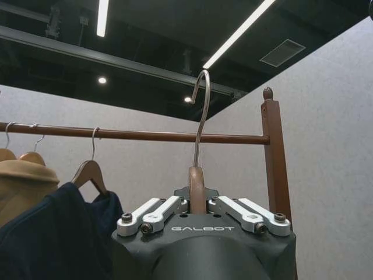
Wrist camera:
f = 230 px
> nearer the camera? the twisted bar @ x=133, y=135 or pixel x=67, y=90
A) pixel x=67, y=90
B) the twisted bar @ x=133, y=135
B
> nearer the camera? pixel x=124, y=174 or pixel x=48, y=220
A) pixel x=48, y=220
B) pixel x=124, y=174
A
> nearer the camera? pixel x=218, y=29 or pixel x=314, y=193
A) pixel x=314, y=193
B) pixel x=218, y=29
A
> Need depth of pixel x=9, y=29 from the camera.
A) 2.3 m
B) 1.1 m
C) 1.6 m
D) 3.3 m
D
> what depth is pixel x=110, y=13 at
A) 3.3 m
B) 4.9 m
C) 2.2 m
A
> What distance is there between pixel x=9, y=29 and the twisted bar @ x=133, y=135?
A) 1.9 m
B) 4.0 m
B
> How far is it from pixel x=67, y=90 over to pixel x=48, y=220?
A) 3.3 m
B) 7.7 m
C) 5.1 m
C
